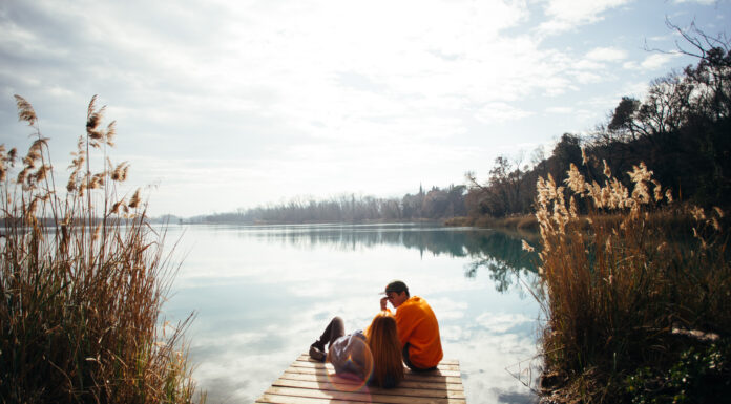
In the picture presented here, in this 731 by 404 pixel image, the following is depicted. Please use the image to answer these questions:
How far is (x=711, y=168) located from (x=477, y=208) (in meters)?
22.8

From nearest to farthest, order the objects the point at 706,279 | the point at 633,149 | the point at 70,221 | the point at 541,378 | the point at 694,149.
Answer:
the point at 70,221, the point at 706,279, the point at 541,378, the point at 694,149, the point at 633,149

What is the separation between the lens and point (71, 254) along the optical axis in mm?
2477

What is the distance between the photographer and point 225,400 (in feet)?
12.3

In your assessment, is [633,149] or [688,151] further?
[633,149]

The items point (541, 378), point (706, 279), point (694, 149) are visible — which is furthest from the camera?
point (694, 149)

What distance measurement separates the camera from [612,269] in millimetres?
3260

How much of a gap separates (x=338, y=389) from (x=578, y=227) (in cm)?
266

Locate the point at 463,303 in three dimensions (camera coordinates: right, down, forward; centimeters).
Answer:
(194, 201, 759)

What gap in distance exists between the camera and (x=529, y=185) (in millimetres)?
35781

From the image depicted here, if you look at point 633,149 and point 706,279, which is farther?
point 633,149

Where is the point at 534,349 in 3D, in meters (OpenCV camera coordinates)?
(2.17, 1.90, 4.93)

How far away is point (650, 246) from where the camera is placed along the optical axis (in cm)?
334

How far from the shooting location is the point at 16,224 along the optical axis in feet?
7.95

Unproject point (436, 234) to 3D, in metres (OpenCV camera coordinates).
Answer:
(5.15, 2.37, 27.91)

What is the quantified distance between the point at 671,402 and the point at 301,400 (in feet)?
8.01

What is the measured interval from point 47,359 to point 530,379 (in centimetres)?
408

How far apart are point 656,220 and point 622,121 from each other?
25.1 m

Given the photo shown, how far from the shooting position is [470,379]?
13.6 ft

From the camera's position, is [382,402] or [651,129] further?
[651,129]

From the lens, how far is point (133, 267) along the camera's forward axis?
2.46m

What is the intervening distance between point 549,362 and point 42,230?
421cm

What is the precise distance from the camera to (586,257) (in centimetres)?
337
